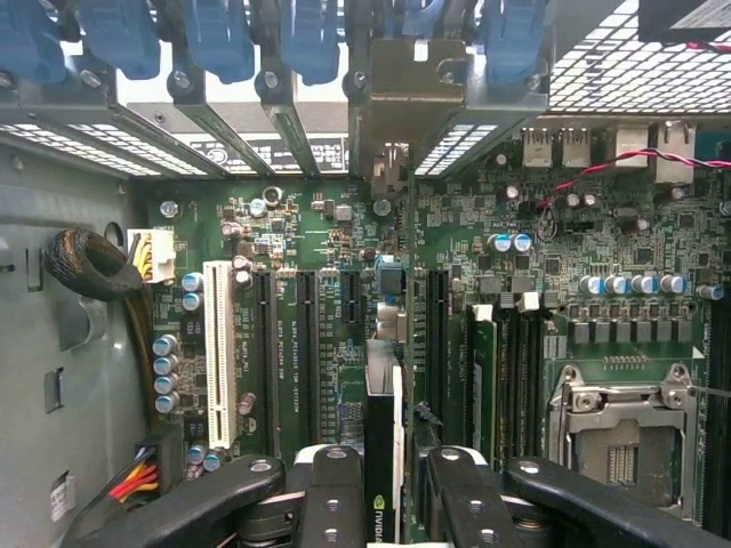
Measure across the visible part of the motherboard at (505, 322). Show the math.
Physical size ≈ 27.4 cm
Endpoints: (155, 293), (708, 340)
Size in pixels = √((708 - 155)² + (340 - 293)²) = 555 px
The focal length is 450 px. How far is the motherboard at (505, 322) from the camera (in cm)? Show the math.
Depth = focal length × physical size / size in pixels = 450 × 27.4 / 555 = 22.2 cm
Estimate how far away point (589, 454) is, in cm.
22.3
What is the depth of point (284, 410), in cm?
21.9
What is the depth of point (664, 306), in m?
0.222
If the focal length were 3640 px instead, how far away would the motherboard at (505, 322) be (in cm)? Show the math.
Depth = focal length × physical size / size in pixels = 3640 × 27.4 / 555 = 179.7 cm
